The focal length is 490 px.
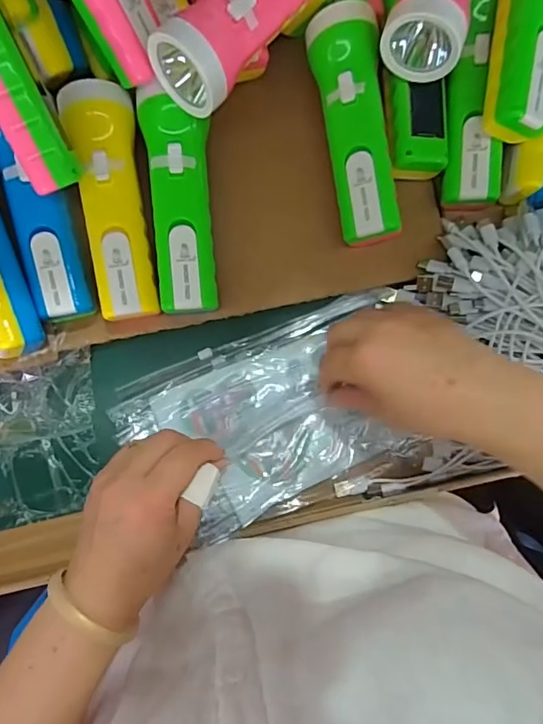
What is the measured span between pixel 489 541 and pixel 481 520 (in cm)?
2.5

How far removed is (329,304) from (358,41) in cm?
18.5

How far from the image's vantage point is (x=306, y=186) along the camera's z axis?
0.40m

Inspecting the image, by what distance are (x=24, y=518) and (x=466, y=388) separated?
361mm

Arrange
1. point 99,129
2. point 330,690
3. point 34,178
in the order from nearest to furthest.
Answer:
point 330,690, point 34,178, point 99,129

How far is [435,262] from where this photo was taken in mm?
391

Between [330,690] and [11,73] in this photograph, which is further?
[11,73]

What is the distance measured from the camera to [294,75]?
411mm

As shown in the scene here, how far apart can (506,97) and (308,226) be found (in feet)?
0.52

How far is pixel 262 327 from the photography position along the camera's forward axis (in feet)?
1.36

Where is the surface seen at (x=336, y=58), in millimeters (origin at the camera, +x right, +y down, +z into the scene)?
(47, -217, 371)

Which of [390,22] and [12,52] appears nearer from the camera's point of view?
[12,52]

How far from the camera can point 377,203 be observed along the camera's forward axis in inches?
14.38

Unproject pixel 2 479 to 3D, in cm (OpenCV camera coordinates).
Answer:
(-22.7, 9.9, 40.0)

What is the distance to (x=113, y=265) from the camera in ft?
1.17

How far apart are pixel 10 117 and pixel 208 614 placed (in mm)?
342

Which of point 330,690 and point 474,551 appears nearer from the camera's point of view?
point 330,690

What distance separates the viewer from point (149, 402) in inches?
15.72

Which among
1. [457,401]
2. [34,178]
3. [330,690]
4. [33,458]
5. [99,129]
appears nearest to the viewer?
[330,690]

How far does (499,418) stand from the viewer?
284 millimetres

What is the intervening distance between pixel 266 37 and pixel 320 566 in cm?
35.0

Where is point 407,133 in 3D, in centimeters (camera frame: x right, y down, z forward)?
(10.0, -16.7, 37.7)

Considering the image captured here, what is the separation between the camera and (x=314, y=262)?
400 millimetres
